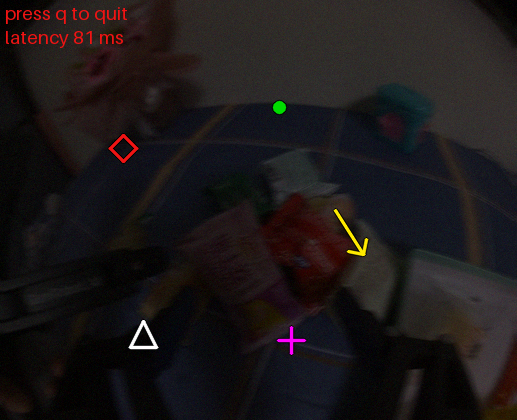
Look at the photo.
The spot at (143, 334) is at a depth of 6.1 cm.
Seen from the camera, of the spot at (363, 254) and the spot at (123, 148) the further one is the spot at (123, 148).
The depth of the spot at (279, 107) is 36.9 cm.
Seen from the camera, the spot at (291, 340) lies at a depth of 13.7 cm.
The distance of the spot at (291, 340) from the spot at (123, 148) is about 52.9 cm.
